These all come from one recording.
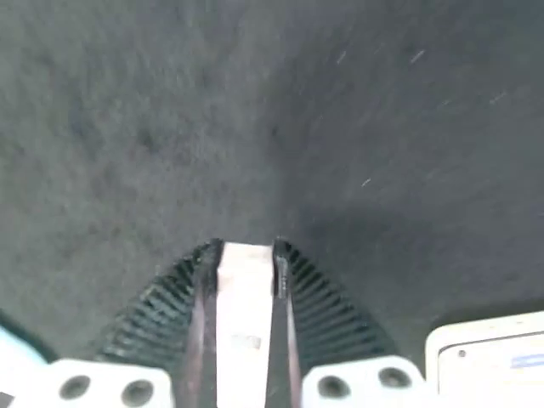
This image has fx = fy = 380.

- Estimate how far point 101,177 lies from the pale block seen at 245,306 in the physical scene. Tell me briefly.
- That's roughly 0.074 m.
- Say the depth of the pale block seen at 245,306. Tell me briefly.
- 0.125 m or so.
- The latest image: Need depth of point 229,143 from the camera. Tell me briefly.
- Estimated at 0.142 m.
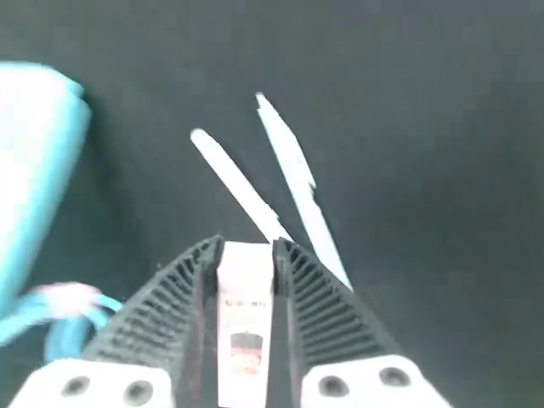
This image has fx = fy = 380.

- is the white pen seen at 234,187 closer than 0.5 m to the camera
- yes
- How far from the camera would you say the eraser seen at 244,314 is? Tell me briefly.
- Approximately 0.127 m.
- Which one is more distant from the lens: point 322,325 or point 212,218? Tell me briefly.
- Point 212,218, I'd say.
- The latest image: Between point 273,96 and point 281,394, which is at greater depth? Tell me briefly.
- Point 273,96 is the more distant one.
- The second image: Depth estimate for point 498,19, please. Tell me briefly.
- Looks like 0.297 m.
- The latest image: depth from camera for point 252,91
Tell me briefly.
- Depth: 0.286 m.
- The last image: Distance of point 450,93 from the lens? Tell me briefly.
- 0.286 m or so.
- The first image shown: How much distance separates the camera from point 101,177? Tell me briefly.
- The camera is 0.147 m from point 101,177.
